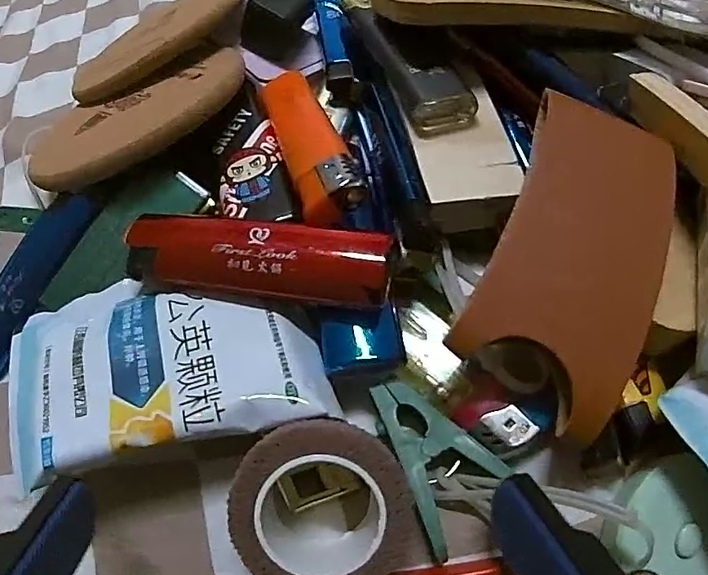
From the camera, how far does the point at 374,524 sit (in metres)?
0.111

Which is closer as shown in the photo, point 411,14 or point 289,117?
point 411,14

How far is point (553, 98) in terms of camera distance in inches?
6.05

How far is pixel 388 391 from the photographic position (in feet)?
0.457

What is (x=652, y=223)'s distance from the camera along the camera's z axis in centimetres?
12.9

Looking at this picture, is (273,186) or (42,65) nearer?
(273,186)

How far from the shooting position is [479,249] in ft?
0.546

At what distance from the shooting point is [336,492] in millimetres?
130

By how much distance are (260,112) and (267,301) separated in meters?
0.083

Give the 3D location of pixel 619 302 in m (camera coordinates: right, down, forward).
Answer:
(0.071, 0.002, 0.121)

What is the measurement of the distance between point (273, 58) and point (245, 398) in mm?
155

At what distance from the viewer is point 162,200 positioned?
164 millimetres

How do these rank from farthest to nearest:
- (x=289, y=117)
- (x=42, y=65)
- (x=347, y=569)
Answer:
1. (x=42, y=65)
2. (x=289, y=117)
3. (x=347, y=569)

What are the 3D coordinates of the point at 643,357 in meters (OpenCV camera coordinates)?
(0.091, 0.019, 0.137)

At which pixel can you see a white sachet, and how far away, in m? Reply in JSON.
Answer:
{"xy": [163, 384], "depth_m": 0.128}

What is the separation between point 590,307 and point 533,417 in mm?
34

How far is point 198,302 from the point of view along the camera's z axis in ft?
0.475

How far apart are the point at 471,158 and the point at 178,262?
98mm

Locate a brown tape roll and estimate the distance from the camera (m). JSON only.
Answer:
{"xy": [323, 506], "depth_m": 0.131}
